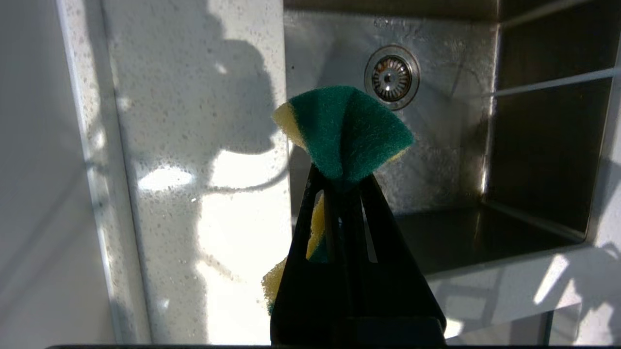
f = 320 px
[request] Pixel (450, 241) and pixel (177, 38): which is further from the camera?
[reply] Pixel (450, 241).
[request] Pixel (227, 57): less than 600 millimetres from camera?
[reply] Yes.
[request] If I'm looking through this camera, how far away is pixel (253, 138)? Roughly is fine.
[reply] Roughly 327 millimetres.
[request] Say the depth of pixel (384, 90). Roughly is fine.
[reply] Roughly 602 millimetres.
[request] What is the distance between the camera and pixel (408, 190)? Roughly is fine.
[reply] Roughly 645 millimetres.
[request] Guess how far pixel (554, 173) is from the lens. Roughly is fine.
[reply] Roughly 564 millimetres.
